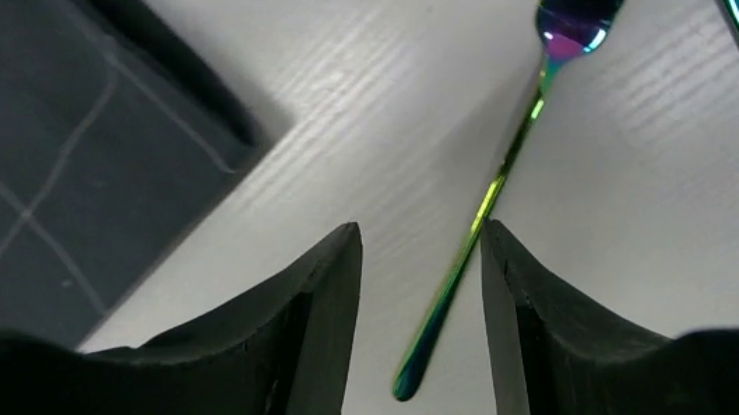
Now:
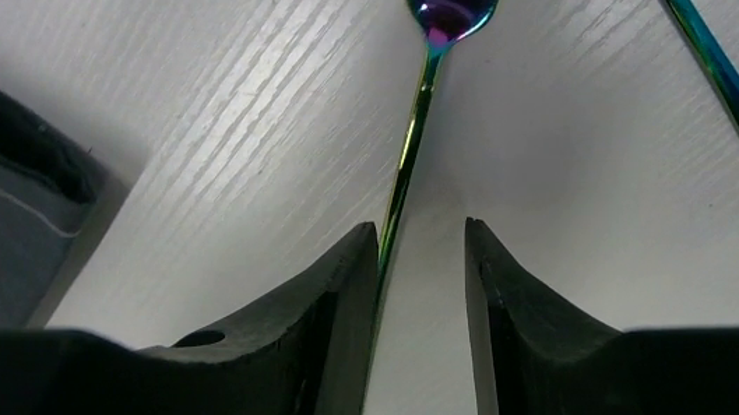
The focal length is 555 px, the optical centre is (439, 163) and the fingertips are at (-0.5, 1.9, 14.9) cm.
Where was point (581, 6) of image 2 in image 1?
[674, 45]
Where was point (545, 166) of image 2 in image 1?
[623, 176]
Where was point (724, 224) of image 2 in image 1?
out of view
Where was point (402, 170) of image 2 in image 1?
[504, 166]
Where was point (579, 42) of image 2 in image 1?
[668, 73]
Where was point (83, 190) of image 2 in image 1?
[248, 136]
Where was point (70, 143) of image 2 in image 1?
[239, 98]
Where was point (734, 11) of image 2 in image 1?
out of view
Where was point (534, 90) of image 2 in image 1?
[626, 108]
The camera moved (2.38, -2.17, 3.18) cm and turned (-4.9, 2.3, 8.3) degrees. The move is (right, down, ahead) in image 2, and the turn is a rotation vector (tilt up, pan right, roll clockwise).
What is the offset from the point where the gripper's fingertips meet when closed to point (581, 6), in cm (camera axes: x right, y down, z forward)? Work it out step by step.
In image 1: (674, 45)
Lens distortion: small
Without the rotation = (674, 45) rotated by (4.9, -2.3, -8.3) degrees = (631, -35)
Shift in x = 631 - 581 = 50 px
Pixels from centre = 631 - 439 = 192 px
Depth = (focal length · move right - pixels from centre · move ahead) / shift = (555 · 2.38 - 192 · 3.18) / 50 = (1320.9 - 610.56) / 50 = 710.34 / 50 = 14.2 cm
Right of the camera = (x - centre x) · depth / focal length = (581 - 439) · 14.2 / 555 = 3.6 cm
Down from the camera = (y - centre y) · depth / focal length = (6 - 163) · 14.2 / 555 = -4.0 cm
From the fingertips = (right, down, depth) - fingertips = (3.6, -4.0, 14.2) - (-0.5, 1.9, 14.9) = (4.1, -5.9, -0.7) cm
Between the fingers? no
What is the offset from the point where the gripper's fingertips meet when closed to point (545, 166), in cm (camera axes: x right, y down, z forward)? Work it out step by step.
In image 1: (623, 176)
Lens distortion: small
Without the rotation = (623, 176) rotated by (4.9, -2.3, -8.3) degrees = (596, 104)
Shift in y = 104 - 166 = -62 px
Pixels from centre = 104 - 163 = -59 px
Depth = (focal length · move down - pixels from centre · move ahead) / shift = (555 · (-2.17) - (-59) · 3.18) / (-62) = (-1204.35 - (-187.62)) / (-62) = -1016.73 / (-62) = 16.4 cm
Right of the camera = (x - centre x) · depth / focal length = (545 - 439) · 16.4 / 555 = 3.1 cm
Down from the camera = (y - centre y) · depth / focal length = (166 - 163) · 16.4 / 555 = 0.1 cm
From the fingertips = (right, down, depth) - fingertips = (3.1, 0.1, 16.4) - (-0.5, 1.9, 14.9) = (3.6, -1.8, 1.5) cm
Between the fingers? no
